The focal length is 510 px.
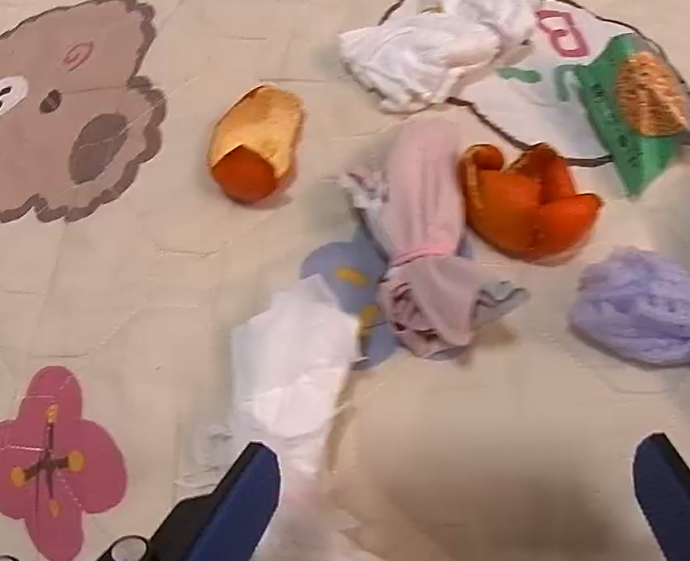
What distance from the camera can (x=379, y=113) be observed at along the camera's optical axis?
0.249 m

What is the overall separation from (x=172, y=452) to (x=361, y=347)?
91 mm

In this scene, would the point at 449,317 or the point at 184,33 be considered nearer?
the point at 449,317

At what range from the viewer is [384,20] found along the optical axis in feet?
0.887

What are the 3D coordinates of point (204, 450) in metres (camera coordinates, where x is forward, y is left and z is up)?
(0.190, 0.059, -0.066)

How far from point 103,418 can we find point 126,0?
0.862 feet

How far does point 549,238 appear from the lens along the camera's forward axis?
0.663ft

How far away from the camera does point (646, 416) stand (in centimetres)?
18.8

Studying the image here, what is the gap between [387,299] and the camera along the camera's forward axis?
200 millimetres

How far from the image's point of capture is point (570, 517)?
0.174 m

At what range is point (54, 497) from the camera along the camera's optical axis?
179mm

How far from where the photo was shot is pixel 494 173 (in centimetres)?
21.2

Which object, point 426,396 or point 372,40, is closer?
point 426,396

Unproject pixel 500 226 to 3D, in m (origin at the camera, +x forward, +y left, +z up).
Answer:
(0.212, -0.067, 0.024)

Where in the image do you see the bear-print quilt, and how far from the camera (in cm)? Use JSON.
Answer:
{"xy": [46, 278], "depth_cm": 22.0}

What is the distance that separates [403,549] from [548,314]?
119 mm

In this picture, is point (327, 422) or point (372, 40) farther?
point (372, 40)

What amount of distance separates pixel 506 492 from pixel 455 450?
27 mm
